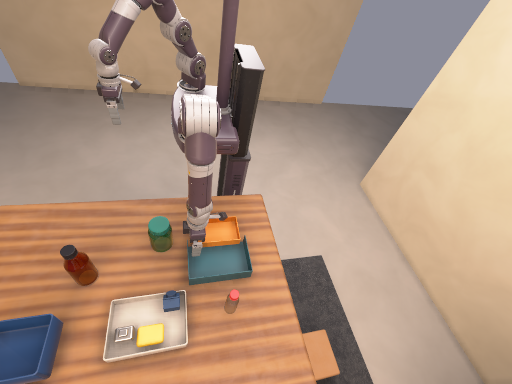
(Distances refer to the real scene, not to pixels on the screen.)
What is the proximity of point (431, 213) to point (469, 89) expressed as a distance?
0.86 meters

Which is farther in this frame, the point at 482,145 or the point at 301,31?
the point at 301,31

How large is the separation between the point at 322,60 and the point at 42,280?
3.42 meters

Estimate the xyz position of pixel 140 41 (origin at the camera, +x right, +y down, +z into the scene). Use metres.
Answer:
(-1.195, -1.557, 2.622)

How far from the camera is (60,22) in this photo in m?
2.37

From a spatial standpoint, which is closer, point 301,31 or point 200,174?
point 200,174

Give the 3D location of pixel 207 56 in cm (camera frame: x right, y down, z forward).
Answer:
(-54.8, -153.2, 286.7)

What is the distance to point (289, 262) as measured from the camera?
1.88 metres

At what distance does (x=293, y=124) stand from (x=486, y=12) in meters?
1.91

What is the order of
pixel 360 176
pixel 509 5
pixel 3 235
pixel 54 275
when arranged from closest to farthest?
pixel 54 275 < pixel 3 235 < pixel 509 5 < pixel 360 176

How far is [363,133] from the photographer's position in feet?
10.98

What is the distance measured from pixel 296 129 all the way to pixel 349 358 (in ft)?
7.81

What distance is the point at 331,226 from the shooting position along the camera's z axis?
220.5cm

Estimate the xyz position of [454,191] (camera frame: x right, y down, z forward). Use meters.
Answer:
(1.346, -0.003, 1.720)

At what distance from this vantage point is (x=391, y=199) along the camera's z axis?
2.25 meters

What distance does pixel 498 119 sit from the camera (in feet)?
4.81

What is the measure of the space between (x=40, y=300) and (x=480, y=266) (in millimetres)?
2218

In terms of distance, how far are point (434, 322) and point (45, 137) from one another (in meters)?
3.50

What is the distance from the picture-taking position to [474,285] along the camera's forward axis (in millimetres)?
1623

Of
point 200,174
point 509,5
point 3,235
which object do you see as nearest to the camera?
point 200,174

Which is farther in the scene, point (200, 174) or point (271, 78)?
point (271, 78)

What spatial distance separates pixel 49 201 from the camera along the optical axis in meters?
1.87

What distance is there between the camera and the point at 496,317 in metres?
1.51
